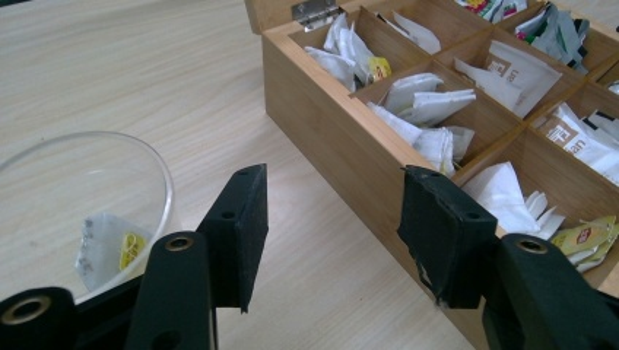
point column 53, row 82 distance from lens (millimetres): 278
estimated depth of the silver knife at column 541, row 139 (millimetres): can't see any silver knife
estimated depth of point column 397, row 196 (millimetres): 171
